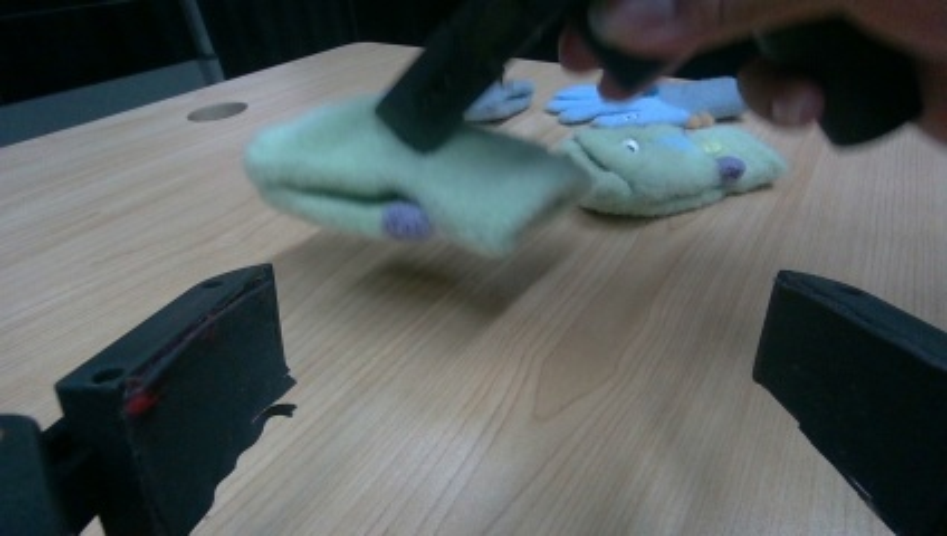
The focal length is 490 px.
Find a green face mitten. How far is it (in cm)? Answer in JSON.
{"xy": [333, 170], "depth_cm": 16.3}
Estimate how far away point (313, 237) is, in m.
0.246
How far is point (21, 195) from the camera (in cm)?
30.6
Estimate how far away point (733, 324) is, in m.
0.181
